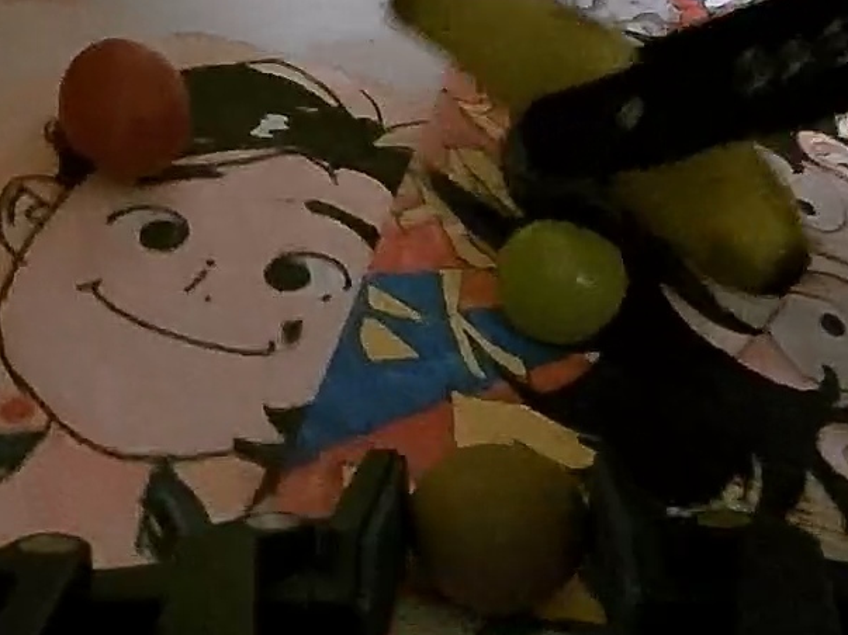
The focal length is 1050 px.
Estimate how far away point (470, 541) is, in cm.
14.4
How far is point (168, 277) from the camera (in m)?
0.203
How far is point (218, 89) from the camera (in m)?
0.253
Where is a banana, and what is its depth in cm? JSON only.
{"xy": [716, 207], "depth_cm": 21.3}
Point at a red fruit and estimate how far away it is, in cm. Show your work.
Location: (123, 99)
Edges: (83, 157), (168, 59)
Span in the image = sqrt((168 - 83)^2 + (157 - 59)^2) = 130 px
True span: about 2.8 cm
Depth = focal length * true span / span in the image = 1050 * 2.8 / 130 = 22.6 cm
